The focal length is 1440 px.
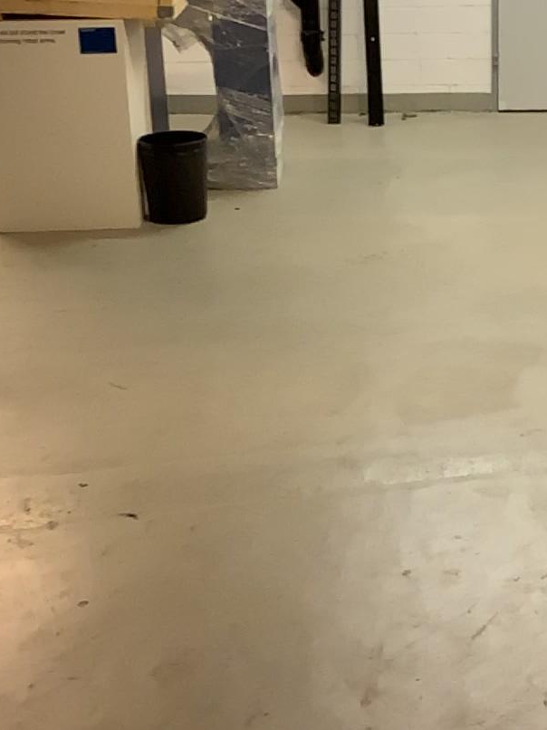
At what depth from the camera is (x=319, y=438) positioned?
13.1ft

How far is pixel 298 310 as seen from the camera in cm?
497

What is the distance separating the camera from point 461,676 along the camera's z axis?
2.88 m

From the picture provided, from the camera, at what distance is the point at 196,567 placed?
132 inches

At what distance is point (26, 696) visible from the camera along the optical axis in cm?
293

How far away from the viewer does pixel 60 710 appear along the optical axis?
287 centimetres

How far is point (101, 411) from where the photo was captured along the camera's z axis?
4.24 metres

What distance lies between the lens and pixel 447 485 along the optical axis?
12.0 ft

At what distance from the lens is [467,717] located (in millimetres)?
2752
